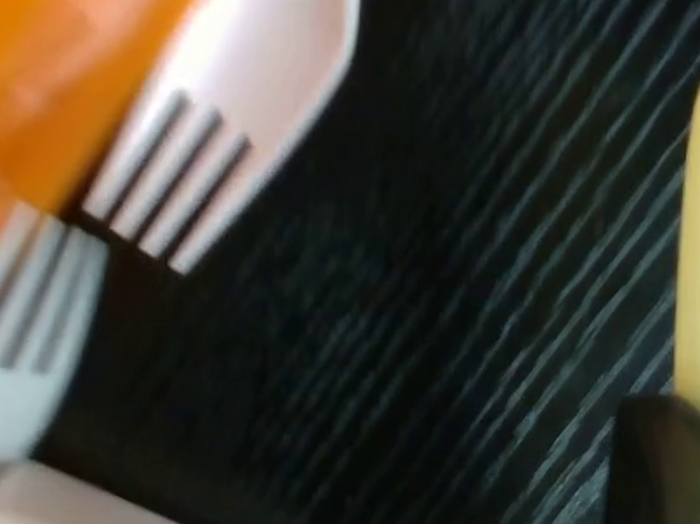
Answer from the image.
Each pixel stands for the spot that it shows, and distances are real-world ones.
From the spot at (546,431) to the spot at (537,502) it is 1.3 cm.
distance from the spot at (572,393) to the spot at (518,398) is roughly 0.9 cm
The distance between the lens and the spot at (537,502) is 19.1 cm.
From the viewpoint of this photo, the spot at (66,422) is 19.2 cm away.
